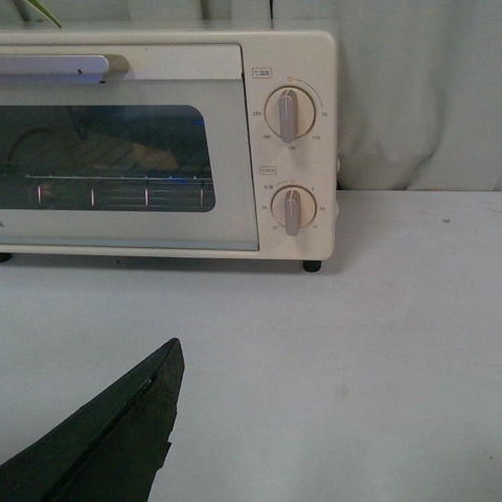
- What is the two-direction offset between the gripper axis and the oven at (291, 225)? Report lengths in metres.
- Left: 0.024 m / down: 0.071 m
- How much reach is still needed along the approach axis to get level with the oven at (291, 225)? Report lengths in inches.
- Roughly 8.4 in
